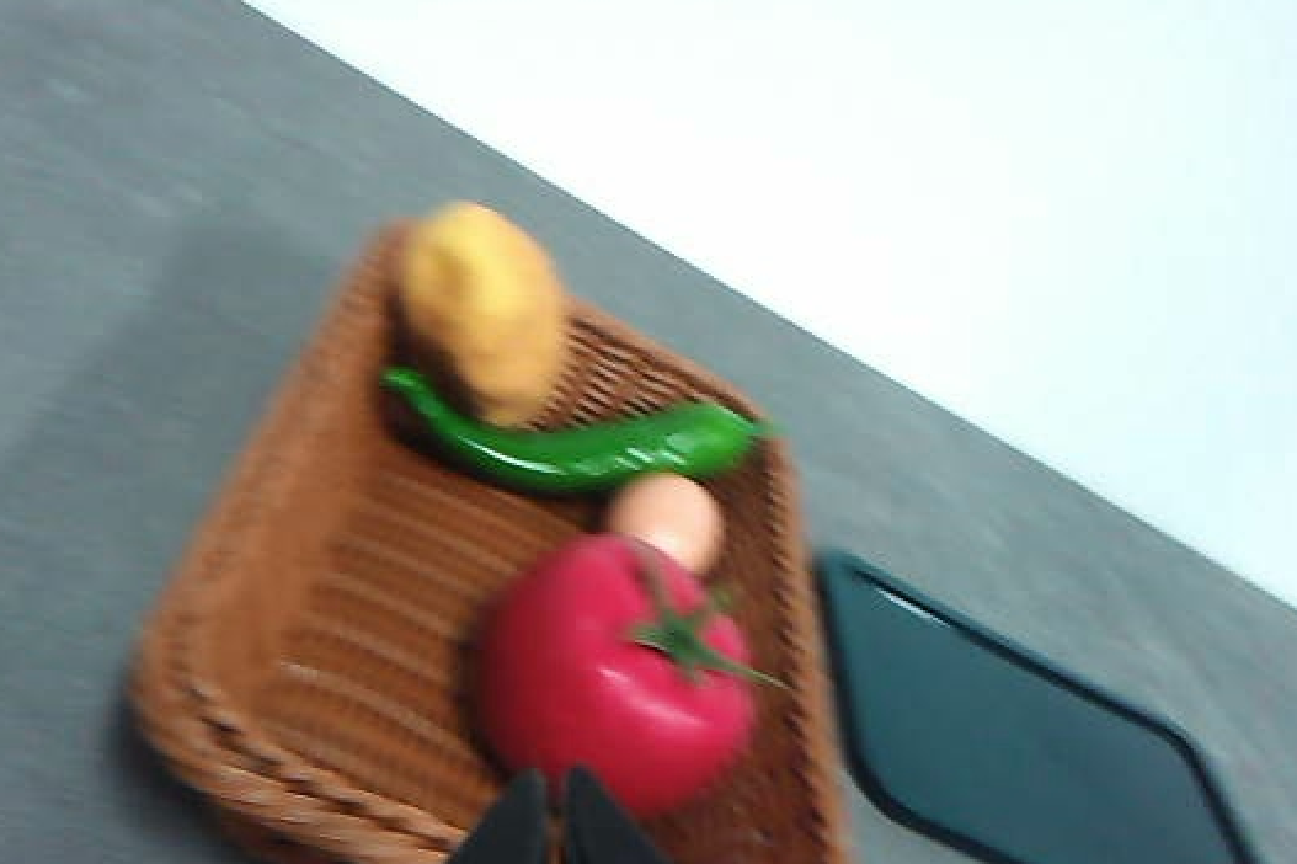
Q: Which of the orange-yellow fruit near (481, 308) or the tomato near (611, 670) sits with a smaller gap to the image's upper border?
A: the orange-yellow fruit
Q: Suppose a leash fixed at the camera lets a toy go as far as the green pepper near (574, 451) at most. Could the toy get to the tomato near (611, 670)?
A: yes
